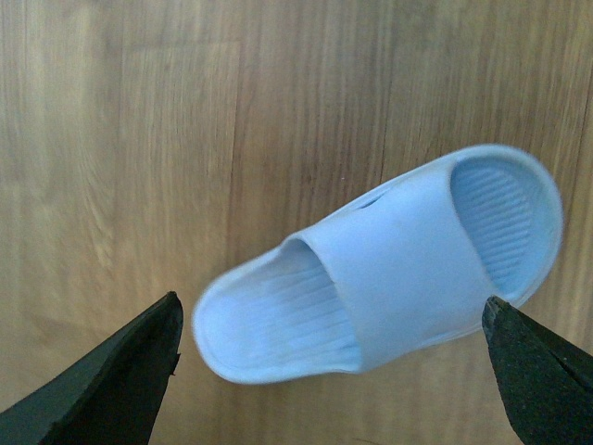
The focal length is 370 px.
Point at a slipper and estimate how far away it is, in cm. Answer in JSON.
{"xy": [394, 275], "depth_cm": 17.8}
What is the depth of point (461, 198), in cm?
19.7
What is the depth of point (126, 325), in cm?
8.0
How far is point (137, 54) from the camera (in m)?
0.277
